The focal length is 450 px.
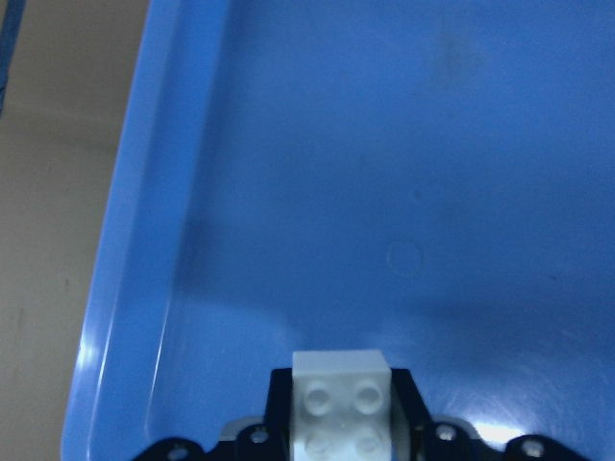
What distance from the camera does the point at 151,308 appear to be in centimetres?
21.1

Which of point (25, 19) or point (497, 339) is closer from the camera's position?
point (497, 339)

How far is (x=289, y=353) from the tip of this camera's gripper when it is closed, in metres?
0.06

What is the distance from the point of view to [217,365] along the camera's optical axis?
216mm

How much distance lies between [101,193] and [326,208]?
0.377 feet

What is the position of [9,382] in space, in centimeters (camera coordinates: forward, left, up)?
(22.8, 15.5, -7.7)

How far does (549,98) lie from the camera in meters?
0.20

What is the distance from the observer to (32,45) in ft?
0.76

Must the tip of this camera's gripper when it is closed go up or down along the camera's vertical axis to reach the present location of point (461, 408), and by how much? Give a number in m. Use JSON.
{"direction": "down", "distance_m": 0.024}

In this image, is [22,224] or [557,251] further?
[22,224]

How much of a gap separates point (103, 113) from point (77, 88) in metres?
0.02

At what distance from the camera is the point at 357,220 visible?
0.21m

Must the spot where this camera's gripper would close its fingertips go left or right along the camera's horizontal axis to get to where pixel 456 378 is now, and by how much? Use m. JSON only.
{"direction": "right", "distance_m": 0.055}

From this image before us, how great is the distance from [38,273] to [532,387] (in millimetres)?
247

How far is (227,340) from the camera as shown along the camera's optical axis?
21.6 cm

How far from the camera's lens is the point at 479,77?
208 millimetres

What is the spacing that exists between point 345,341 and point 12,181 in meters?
0.19

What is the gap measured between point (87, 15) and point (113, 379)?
0.600ft

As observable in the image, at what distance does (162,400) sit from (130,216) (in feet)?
0.31

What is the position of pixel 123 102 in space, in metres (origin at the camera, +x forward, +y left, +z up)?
(0.227, 0.095, 0.066)

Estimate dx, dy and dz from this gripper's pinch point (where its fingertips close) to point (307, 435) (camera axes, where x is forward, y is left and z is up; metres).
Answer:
(-0.021, 0.013, -0.006)

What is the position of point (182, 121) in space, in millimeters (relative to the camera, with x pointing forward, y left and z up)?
(211, 61, 53)

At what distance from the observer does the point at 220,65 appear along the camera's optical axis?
0.723 ft

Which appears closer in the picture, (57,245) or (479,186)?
(479,186)

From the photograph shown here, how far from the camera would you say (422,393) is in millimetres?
207
